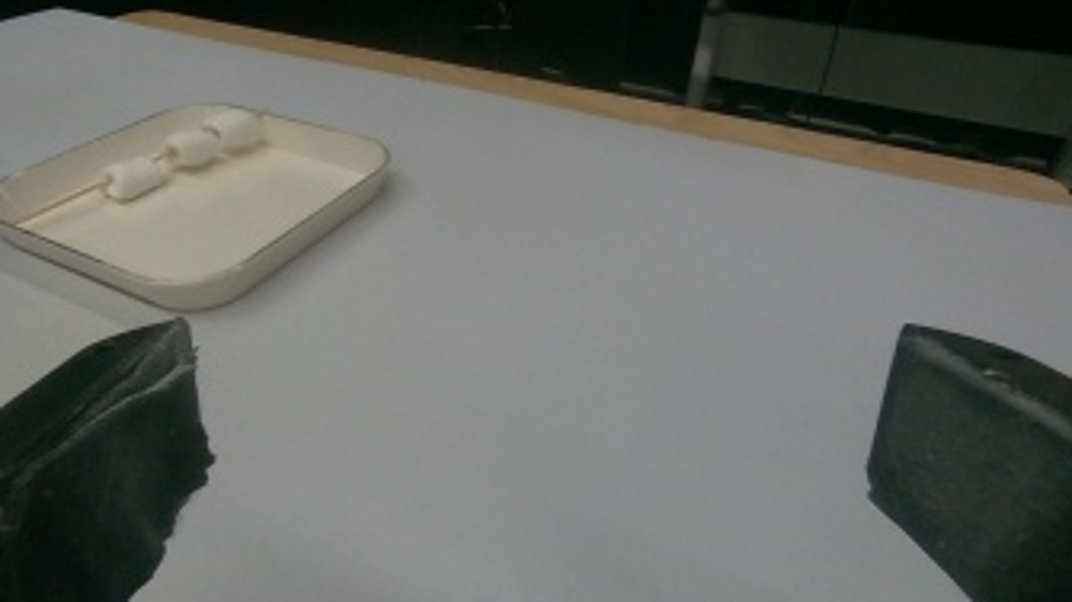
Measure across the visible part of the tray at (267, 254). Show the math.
Real span ≈ 15.7 cm
Opposite edges: (59, 262), (361, 138)
Apparent span = √((361 − 59)² + (262 − 138)²) = 326 px
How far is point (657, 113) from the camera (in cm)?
49.9
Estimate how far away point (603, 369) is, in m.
0.250
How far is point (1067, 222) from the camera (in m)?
0.339
